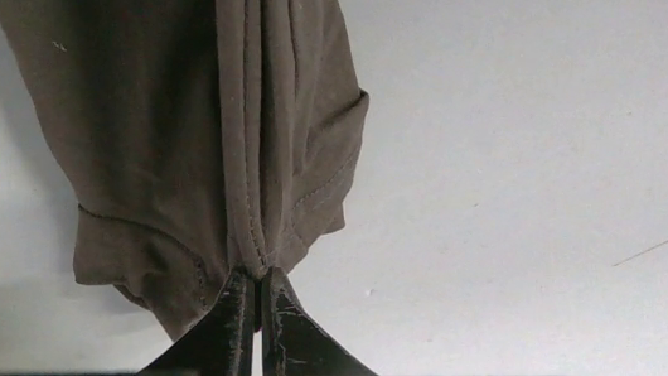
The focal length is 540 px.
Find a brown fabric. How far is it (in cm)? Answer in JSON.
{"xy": [164, 4], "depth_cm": 17.2}
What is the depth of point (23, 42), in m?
0.18
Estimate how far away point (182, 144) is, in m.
0.18
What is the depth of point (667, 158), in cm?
19.9
